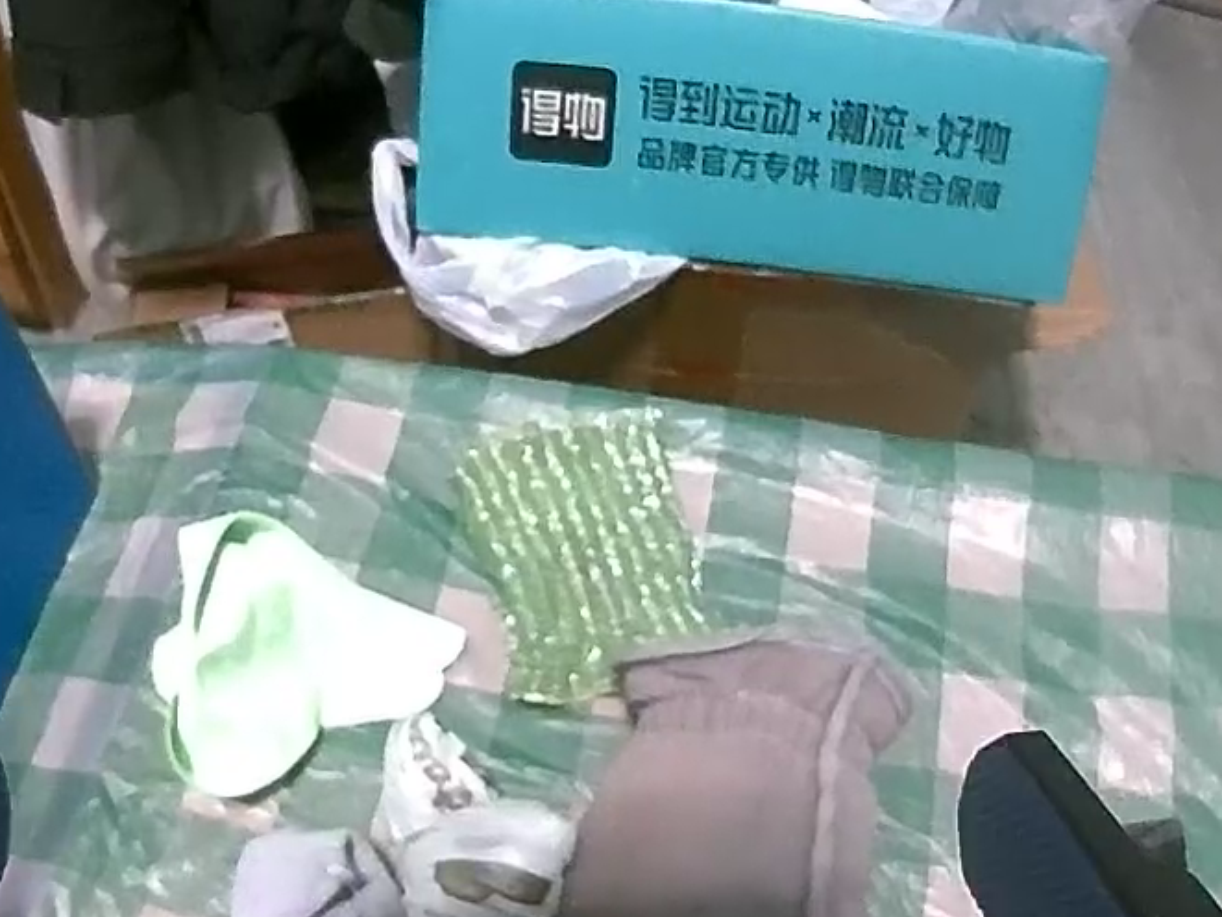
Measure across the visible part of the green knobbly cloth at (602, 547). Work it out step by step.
Physical size ≈ 7.2 cm
Opposite edges: (489, 582), (685, 522)
Size in the image = √((685 − 489)² + (582 − 522)²) = 205 px
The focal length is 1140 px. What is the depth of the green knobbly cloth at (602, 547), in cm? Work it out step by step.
Depth = focal length × physical size ÷ size in the image = 1140 × 7.2 ÷ 205 = 40.0 cm
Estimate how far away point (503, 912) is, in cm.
26.7
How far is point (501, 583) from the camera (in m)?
0.386
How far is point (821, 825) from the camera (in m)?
0.296
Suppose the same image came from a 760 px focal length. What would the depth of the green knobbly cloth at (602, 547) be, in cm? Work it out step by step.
Depth = focal length × physical size ÷ size in the image = 760 × 7.2 ÷ 205 = 26.7 cm
